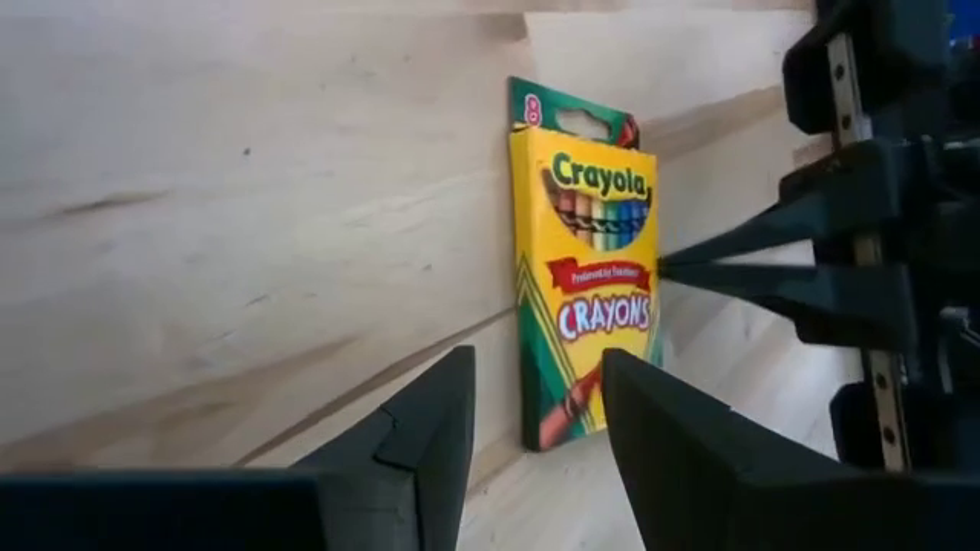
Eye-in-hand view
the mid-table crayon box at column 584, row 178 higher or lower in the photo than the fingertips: higher
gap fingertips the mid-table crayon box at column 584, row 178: 0.077 meters
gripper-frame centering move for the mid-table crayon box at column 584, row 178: right: 0.019 meters, up: 0.031 meters
